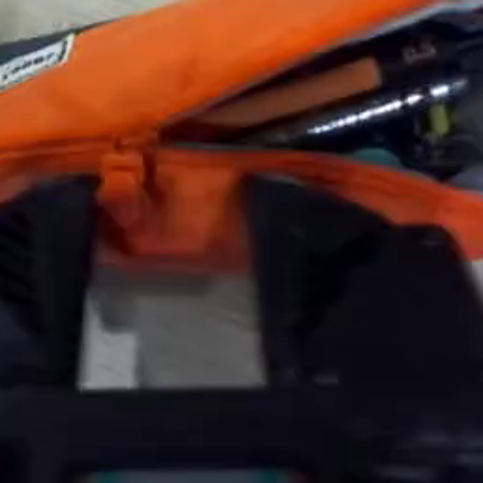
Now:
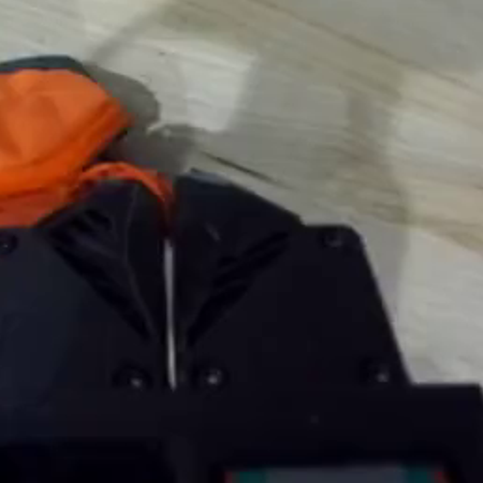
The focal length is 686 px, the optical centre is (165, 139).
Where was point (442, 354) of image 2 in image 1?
out of view
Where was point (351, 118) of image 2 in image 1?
out of view
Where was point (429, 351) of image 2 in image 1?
out of view
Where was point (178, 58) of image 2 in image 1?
out of view
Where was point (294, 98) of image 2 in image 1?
out of view
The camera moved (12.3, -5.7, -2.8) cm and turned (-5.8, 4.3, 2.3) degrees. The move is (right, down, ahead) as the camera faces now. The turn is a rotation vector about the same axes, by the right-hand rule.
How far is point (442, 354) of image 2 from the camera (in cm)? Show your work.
In image 1: out of view, so can't triangulate
Estimated depth ≈ 28.7 cm
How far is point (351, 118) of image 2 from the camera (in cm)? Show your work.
In image 1: out of view, so can't triangulate
Estimated depth ≈ 28.2 cm
